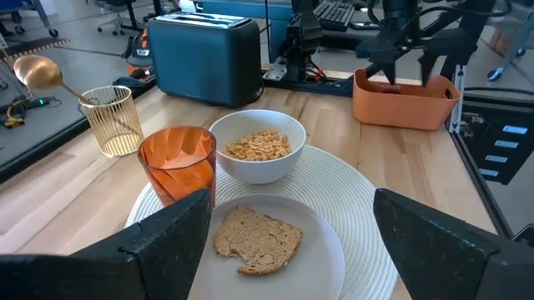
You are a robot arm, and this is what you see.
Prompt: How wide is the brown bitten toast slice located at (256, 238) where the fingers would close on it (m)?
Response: Looks like 0.097 m.

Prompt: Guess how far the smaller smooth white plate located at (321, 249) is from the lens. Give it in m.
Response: 0.322 m from the camera.

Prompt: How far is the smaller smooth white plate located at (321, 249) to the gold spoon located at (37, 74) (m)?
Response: My estimate is 0.467 m.

